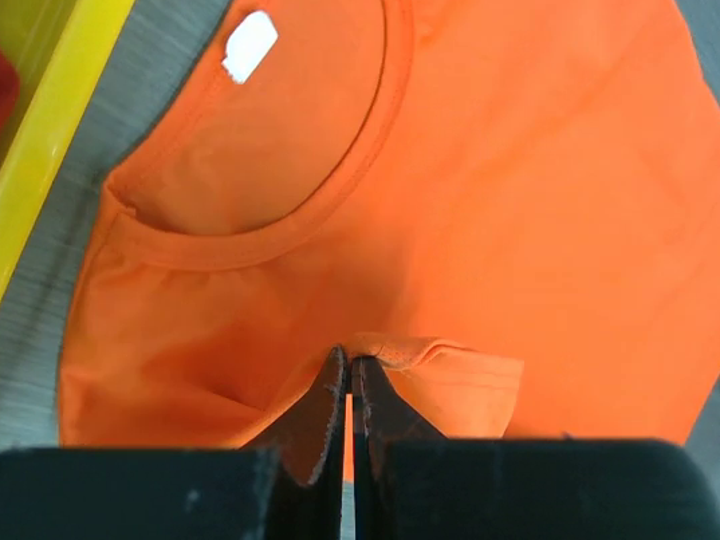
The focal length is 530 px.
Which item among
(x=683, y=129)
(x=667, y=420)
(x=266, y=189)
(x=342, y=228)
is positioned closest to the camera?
(x=266, y=189)

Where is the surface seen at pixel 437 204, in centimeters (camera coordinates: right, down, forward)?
(4.4, -3.7, 29.8)

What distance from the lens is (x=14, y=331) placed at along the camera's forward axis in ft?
0.66

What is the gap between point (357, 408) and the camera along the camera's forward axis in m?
0.10

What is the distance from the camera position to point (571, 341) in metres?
0.39

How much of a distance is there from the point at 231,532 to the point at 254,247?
21.9 centimetres

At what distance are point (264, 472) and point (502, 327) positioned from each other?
0.33 m

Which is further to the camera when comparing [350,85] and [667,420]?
[667,420]

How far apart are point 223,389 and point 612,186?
305 mm

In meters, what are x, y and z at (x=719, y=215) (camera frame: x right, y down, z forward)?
(0.328, -0.050, 0.475)

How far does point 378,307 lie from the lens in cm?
28.8

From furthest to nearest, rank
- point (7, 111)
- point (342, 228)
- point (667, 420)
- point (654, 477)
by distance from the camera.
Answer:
point (667, 420), point (342, 228), point (7, 111), point (654, 477)

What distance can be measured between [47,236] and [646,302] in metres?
0.43

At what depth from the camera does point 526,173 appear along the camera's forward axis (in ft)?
1.09

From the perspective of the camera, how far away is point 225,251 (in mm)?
236

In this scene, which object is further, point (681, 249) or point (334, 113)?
point (681, 249)

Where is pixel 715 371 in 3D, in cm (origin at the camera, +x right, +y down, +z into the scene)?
(37.5, 10.7, 54.3)

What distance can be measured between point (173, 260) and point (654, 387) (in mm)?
451

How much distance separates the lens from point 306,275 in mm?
261

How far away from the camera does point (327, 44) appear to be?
0.806 ft

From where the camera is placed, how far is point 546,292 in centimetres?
36.6

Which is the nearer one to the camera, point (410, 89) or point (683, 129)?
point (410, 89)
